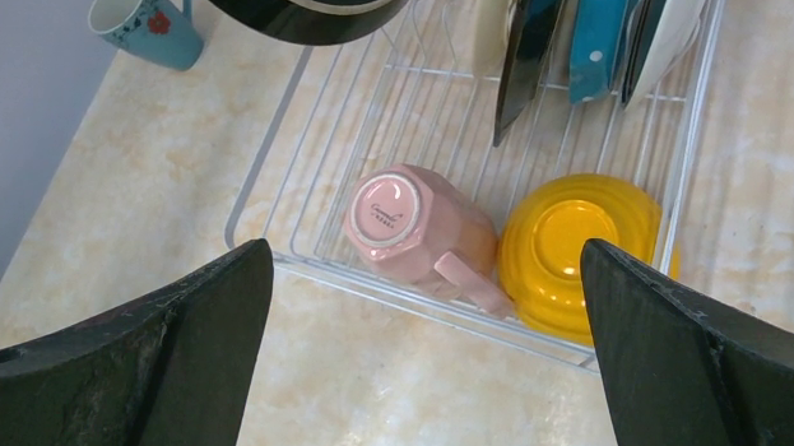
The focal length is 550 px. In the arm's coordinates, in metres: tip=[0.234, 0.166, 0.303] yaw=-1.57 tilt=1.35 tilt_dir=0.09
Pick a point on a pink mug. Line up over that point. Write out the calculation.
Pink mug: pixel (418, 224)
Going straight down, the gripper lands at: (582, 370)
Offset right in the picture: about -0.069 m
Offset up in the picture: about 0.071 m
Picture right, in the arm's axes = (cos(yaw), sin(yaw)) = (cos(-1.57), sin(-1.57)) = (0.001, -1.000)
Picture up, in the arm's axes = (-sin(yaw), cos(yaw)) = (1.000, 0.001)
Move = offset right * picture right + offset up * picture up = -0.069 * (0.001, -1.000) + 0.071 * (1.000, 0.001) = (0.071, 0.069) m
Goal = tip + move = (0.234, 0.166) + (0.071, 0.069) = (0.305, 0.235) m
Length of the move = sqrt(0.071^2 + 0.069^2) = 0.099 m
Lined up already (within 0.02 m)? 0.099 >= 0.02, so no
